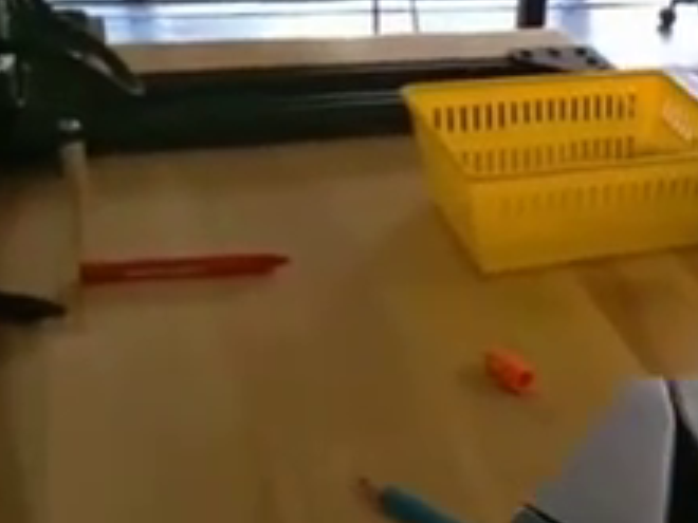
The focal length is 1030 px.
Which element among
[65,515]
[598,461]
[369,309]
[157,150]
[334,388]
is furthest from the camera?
[157,150]

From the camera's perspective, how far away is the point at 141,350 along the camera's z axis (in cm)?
42.7

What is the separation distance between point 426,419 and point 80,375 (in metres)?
0.13

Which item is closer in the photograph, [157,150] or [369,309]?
[369,309]

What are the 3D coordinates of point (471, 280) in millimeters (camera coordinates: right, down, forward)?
(56, 9, 467)

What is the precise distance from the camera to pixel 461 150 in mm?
540

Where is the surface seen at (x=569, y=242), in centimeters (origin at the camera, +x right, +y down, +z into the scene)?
(10.3, -0.9, 46.9)

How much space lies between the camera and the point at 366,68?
0.65 m

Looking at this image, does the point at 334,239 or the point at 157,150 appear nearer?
the point at 334,239

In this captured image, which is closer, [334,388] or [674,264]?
[334,388]

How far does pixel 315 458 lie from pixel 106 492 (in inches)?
2.63

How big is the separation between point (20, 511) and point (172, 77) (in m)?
0.34

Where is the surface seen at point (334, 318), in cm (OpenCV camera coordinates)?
(-0.4, 2.4, 44.4)

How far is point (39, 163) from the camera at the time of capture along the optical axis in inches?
22.51

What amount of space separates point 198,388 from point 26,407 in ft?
0.19

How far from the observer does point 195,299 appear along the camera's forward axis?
1.505 ft

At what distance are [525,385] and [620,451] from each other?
0.32 m

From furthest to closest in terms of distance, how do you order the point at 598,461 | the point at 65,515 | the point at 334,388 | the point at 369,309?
the point at 369,309 > the point at 334,388 > the point at 65,515 > the point at 598,461

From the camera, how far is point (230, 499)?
0.35 m

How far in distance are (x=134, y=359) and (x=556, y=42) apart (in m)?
0.46

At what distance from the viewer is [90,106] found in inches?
23.02

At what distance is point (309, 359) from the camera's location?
16.42 inches

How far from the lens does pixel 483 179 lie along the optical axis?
44.3 cm
